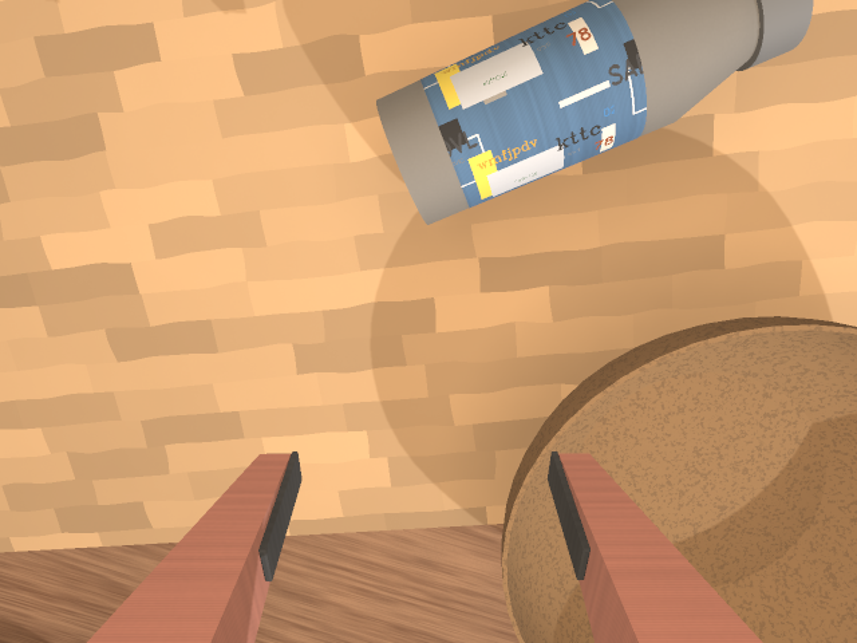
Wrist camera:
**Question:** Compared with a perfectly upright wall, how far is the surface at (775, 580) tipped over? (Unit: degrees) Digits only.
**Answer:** 57

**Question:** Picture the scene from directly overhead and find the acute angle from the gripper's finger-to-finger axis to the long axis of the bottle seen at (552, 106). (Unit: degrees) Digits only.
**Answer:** 23

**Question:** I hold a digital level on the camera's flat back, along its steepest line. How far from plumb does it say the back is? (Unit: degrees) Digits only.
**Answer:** 74

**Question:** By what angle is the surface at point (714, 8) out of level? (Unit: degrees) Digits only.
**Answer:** 22

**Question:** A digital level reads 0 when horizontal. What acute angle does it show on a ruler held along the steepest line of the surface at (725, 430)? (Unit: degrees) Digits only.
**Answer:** 0

